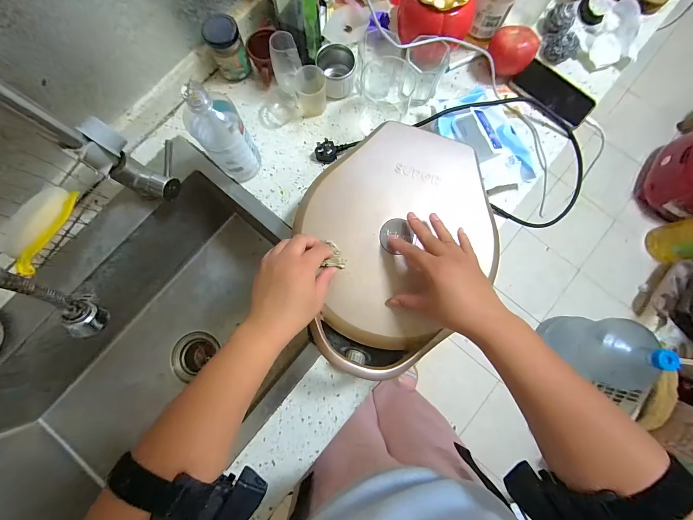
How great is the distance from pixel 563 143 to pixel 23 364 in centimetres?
101.7

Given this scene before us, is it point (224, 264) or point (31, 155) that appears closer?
point (31, 155)

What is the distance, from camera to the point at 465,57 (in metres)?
0.553

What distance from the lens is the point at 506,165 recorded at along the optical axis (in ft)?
1.641

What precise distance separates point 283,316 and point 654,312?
168.9 cm

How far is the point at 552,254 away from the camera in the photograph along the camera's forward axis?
1338mm

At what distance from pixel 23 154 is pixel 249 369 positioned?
0.463m

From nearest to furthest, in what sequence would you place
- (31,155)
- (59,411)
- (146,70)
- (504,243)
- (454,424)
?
(31,155)
(146,70)
(59,411)
(454,424)
(504,243)

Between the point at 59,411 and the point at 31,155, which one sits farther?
the point at 59,411

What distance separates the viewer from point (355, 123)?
0.540m

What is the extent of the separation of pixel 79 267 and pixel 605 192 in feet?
7.018

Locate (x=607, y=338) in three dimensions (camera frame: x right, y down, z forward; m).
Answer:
(0.860, 0.258, 0.964)

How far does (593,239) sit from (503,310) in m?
1.487

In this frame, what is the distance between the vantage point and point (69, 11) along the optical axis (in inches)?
14.37

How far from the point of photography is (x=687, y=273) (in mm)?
1197

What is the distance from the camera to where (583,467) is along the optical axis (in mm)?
236

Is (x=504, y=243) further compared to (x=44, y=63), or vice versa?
(x=504, y=243)

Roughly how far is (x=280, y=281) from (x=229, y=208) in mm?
460

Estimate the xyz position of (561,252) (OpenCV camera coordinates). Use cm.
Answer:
(107.5, -3.9, 146.2)

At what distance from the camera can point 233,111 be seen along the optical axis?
405 mm

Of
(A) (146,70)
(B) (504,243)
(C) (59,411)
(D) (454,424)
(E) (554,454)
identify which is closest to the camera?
(E) (554,454)

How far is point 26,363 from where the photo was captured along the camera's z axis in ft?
1.640

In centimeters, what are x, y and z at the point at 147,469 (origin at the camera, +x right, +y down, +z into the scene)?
(-15.9, 16.8, 23.4)
